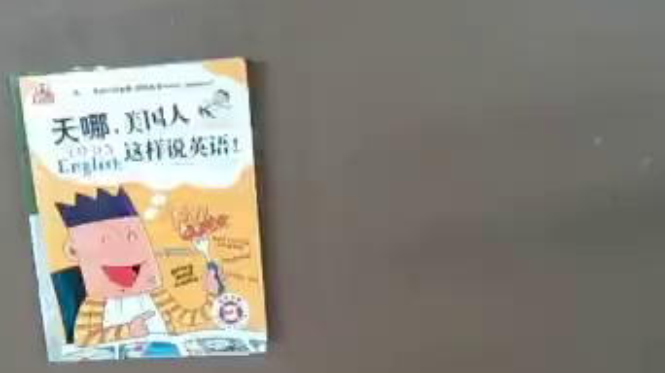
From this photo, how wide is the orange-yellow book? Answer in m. 0.181 m
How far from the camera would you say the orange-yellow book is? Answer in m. 0.593 m
